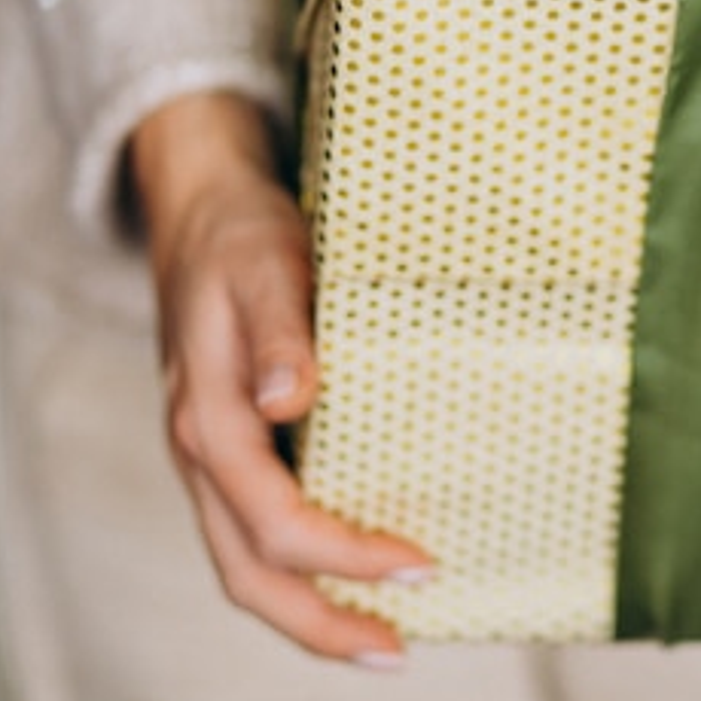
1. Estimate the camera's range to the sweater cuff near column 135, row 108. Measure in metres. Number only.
1.092
